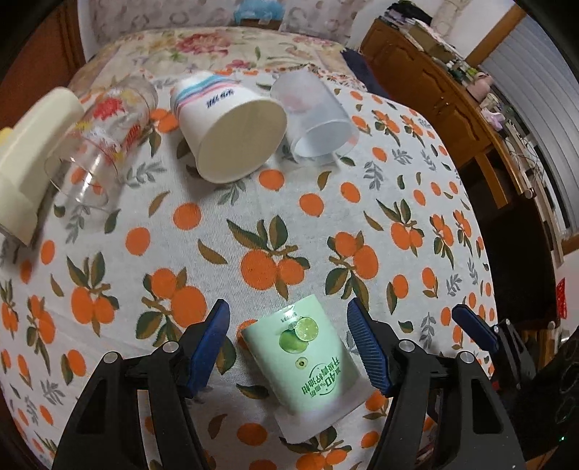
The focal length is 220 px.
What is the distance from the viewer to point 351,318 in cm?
11.2

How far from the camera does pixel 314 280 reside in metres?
0.159

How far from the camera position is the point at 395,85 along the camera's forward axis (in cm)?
121.0

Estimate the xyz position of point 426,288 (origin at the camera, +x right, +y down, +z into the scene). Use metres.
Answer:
(0.136, 0.042, 0.188)

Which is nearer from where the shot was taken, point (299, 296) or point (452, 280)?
point (299, 296)

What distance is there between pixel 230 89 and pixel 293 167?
88 millimetres

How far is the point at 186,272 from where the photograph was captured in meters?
0.137

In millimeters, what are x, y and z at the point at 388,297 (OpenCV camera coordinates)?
(84, 44, 172)

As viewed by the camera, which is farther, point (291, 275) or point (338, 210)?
point (338, 210)

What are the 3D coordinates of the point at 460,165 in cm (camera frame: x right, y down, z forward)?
(98.9, -46.7, 93.9)

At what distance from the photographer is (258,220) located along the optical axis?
0.162 meters

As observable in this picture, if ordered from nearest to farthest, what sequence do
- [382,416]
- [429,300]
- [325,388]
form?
[325,388] → [382,416] → [429,300]

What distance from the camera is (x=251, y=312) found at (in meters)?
0.141

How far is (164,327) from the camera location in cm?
12.2

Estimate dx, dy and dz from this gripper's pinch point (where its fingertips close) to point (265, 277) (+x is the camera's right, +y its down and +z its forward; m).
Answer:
(-0.016, -0.013, 0.020)

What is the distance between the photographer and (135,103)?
117 mm

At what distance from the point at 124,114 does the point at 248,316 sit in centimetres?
17.4

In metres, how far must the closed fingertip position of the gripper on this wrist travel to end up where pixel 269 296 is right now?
0.022

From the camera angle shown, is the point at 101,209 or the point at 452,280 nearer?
the point at 101,209

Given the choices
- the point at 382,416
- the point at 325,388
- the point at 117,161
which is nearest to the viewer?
the point at 325,388

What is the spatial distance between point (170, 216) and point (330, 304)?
0.134 meters

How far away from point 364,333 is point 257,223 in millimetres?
105

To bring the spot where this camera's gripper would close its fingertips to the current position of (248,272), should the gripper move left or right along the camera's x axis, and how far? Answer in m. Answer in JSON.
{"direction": "left", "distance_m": 0.028}

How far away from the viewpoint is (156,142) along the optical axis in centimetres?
15.8

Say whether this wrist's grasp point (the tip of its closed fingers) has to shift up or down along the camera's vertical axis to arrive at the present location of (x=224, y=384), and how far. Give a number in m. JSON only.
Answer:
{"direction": "down", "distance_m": 0.056}

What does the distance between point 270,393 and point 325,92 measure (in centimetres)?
23.7

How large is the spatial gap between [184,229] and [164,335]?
0.247 ft
